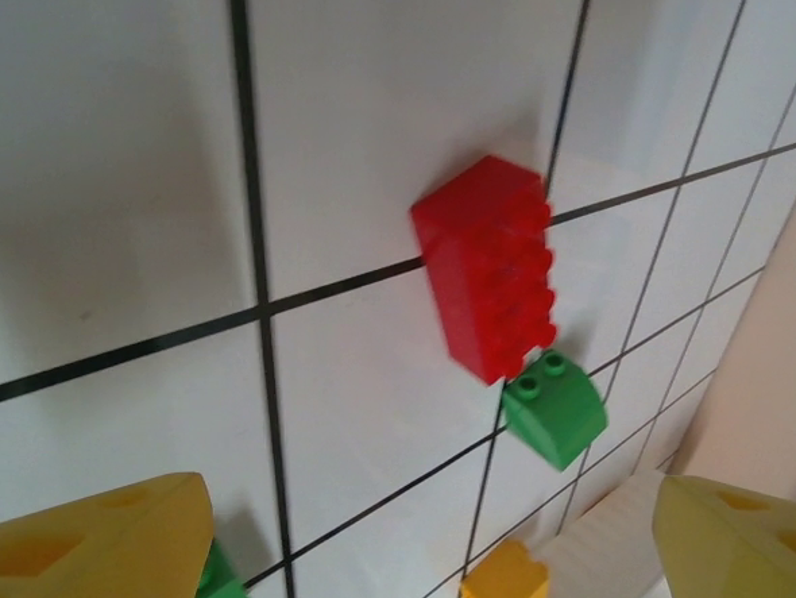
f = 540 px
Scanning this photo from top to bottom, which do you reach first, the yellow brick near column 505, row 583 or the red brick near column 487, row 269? the red brick
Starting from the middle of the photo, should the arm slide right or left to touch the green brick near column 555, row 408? right
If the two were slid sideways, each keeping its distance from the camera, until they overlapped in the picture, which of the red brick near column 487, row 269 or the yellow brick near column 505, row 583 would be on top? the red brick
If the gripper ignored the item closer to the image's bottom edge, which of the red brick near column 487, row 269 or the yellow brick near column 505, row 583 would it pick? the red brick
